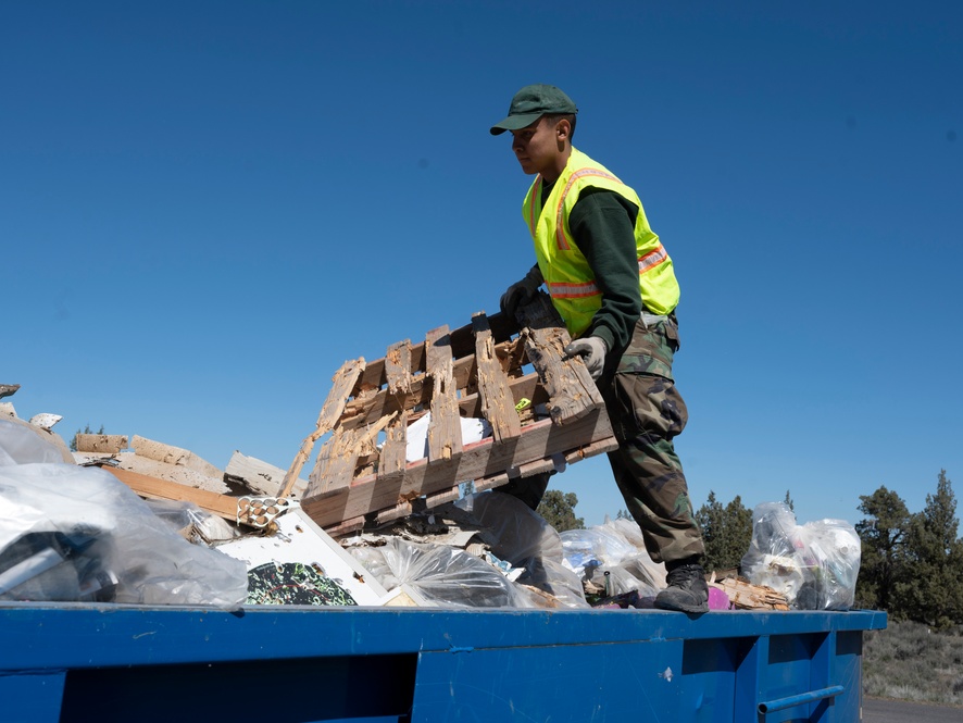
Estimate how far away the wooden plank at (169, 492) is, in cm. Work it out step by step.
Endpoints: (100, 467), (238, 501)
Physical size ~ 39.1 cm
Size in pixels = sqrt((238 - 100)**2 + (501 - 467)**2) = 142 px
Focal length ~ 890 px
Distance from the camera = focal length * physical size / size in pixels = 890 * 39.1 / 142 = 245.1 cm
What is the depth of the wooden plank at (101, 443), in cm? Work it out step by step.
Endpoints: (74, 442), (128, 445)
Physical size ~ 19.7 cm
Size in pixels = sqrt((128 - 74)**2 + (445 - 442)**2) = 54 px
Distance from the camera = focal length * physical size / size in pixels = 890 * 19.7 / 54 = 324.7 cm
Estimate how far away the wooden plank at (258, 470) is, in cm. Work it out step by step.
Endpoints: (225, 467), (279, 489)
Physical size ~ 20.4 cm
Size in pixels = sqrt((279 - 225)**2 + (489 - 467)**2) = 58 px
Distance from the camera = focal length * physical size / size in pixels = 890 * 20.4 / 58 = 313.0 cm
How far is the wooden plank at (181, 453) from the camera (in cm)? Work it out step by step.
Endpoints: (130, 442), (219, 470)
Physical size ~ 33.6 cm
Size in pixels = sqrt((219 - 130)**2 + (470 - 442)**2) = 93 px
Distance from the camera = focal length * physical size / size in pixels = 890 * 33.6 / 93 = 321.5 cm
